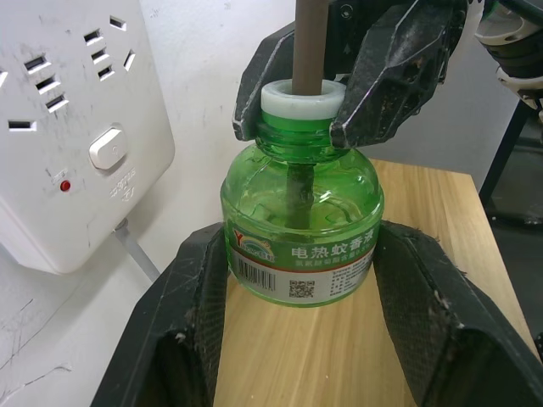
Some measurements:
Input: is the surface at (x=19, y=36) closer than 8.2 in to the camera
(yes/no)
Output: yes
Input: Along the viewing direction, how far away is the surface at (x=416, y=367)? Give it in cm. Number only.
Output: 6.9
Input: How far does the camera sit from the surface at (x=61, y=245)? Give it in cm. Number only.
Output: 12.3
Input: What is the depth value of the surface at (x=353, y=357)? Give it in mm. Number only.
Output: 298
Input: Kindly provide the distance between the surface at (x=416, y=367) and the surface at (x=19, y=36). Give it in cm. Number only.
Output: 13.4
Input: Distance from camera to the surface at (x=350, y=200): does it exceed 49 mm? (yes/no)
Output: yes
